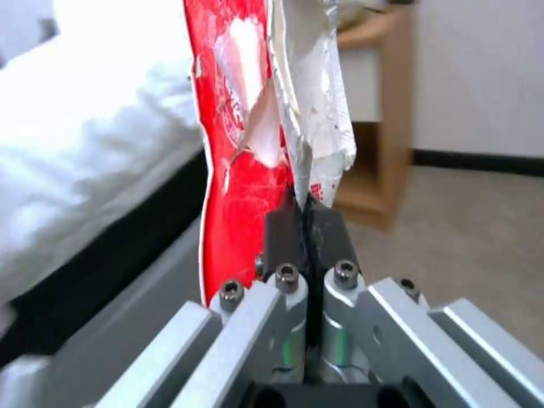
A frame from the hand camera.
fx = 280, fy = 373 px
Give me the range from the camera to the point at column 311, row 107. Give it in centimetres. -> 13.4
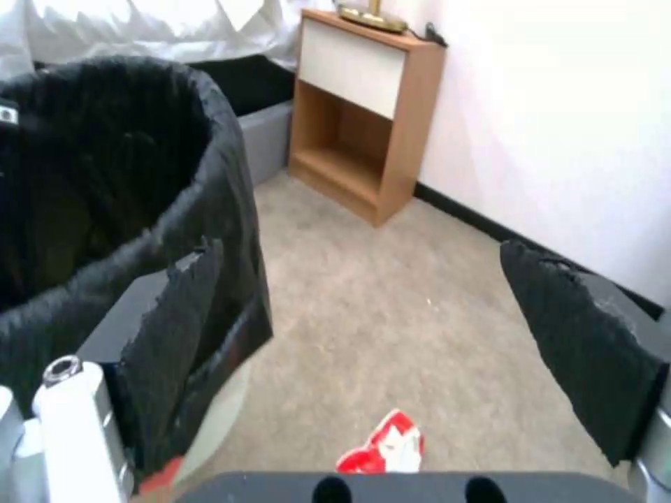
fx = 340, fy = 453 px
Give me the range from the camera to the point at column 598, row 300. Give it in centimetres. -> 8.8
